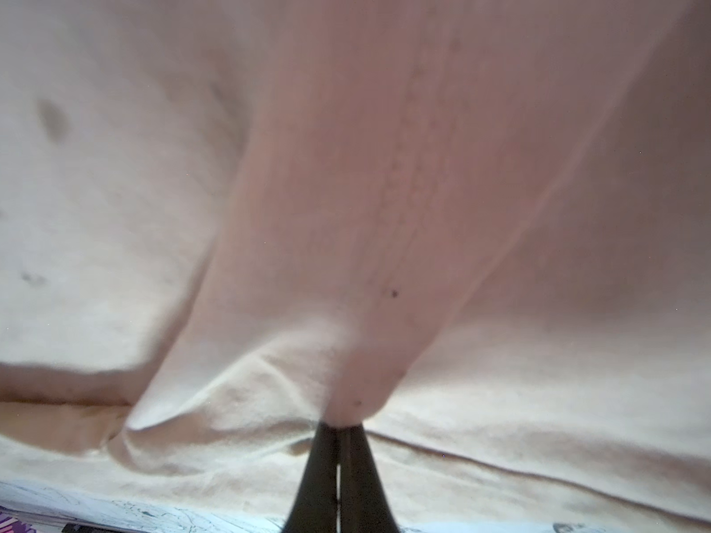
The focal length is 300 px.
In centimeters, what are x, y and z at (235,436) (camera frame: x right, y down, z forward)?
(-4.6, 6.1, 11.4)

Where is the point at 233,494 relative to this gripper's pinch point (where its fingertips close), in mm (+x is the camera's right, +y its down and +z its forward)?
(-64, 68, 68)

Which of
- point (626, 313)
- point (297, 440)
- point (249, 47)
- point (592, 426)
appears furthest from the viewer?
point (297, 440)

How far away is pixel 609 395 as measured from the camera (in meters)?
0.08

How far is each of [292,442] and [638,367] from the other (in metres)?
0.11

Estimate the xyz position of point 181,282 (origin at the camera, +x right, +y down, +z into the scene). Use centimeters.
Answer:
(-4.4, 0.4, 7.3)

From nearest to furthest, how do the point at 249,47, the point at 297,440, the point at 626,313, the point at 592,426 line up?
the point at 249,47, the point at 626,313, the point at 592,426, the point at 297,440

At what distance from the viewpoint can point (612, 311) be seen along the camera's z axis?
6.6 cm

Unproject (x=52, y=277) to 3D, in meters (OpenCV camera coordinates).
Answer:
(-0.081, 0.003, 0.076)

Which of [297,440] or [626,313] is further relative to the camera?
[297,440]

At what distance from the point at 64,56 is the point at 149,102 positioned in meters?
0.01

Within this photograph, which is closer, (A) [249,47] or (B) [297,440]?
(A) [249,47]

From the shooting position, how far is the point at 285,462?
5.23 inches

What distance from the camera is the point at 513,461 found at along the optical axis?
107 millimetres

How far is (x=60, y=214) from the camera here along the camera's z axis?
0.209 ft

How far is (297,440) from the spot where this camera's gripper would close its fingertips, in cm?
2.9

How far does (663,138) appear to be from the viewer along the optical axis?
46mm

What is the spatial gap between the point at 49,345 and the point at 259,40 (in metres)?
0.12

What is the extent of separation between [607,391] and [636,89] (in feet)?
0.22

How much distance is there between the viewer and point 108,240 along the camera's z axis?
0.217 feet

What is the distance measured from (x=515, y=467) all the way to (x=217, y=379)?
106mm

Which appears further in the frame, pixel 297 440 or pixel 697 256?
pixel 297 440

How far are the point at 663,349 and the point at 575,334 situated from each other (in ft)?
0.06

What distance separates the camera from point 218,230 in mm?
62

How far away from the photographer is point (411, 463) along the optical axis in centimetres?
11.7

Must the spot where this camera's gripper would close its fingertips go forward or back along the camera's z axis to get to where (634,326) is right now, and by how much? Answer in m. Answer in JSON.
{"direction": "back", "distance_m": 0.029}

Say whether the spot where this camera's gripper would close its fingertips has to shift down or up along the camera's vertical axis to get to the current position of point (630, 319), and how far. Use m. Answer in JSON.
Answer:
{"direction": "up", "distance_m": 0.039}
